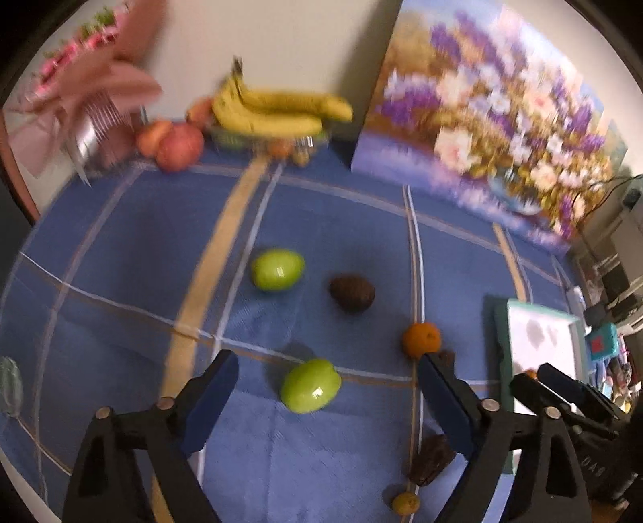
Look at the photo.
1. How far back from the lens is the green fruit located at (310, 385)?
Roughly 174 mm from the viewpoint.
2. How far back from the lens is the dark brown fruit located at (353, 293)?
Roughly 229 mm from the viewpoint.
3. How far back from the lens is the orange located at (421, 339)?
Roughly 215 mm from the viewpoint.
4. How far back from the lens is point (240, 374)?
Roughly 193 mm from the viewpoint.
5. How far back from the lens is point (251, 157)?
Roughly 330 mm from the viewpoint.
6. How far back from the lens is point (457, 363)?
Roughly 239 mm from the viewpoint.
